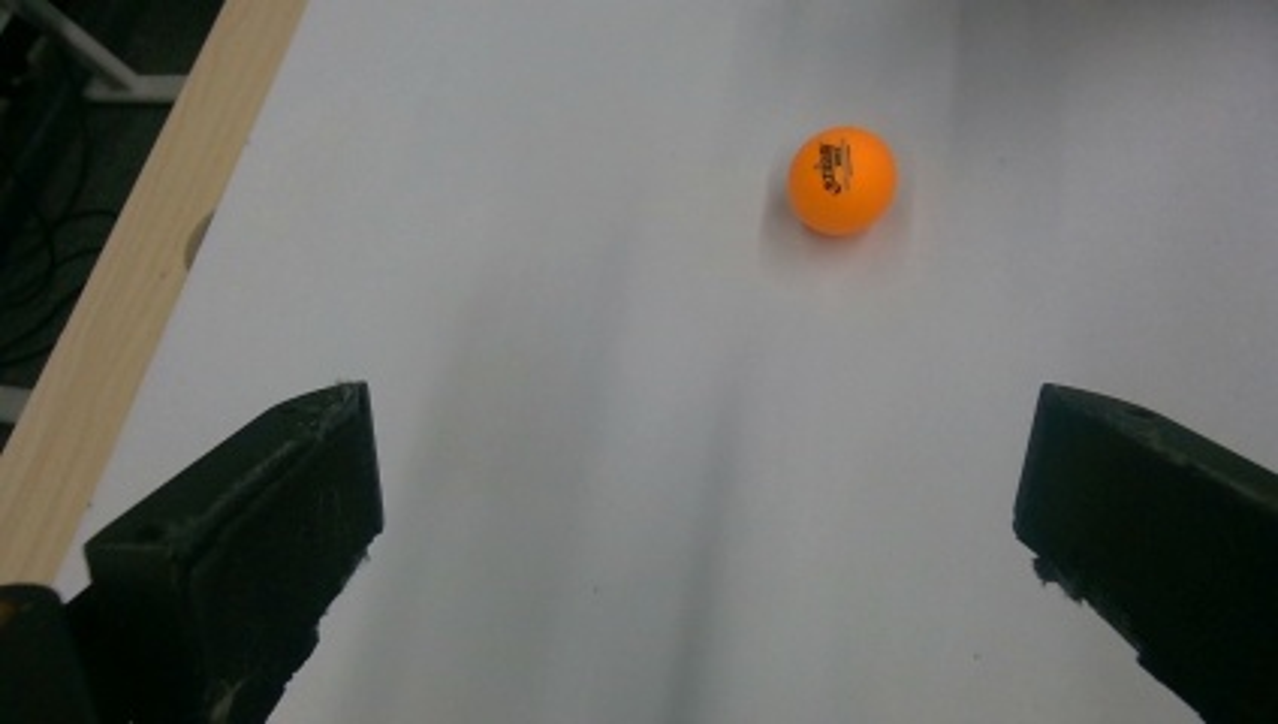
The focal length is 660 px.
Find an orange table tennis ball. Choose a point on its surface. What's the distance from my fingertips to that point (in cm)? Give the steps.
Where the fingertips would meet: pixel (694, 405), depth ≈ 11.4 cm
Orange table tennis ball: pixel (839, 185), depth ≈ 23.7 cm
Ahead = object depth − fingertip depth = 23.7 − 11.4 = 12.3 cm
Right of the fingertips ≈ 6.3 cm
Down from the fingertips ≈ -7.2 cm
Total distance = √(ahead² + right² + down²) = √(12.3² + 6.3² + (-7.2)²) = 15.6 cm
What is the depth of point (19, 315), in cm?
134.1
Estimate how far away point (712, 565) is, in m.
0.237
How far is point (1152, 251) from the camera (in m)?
0.240
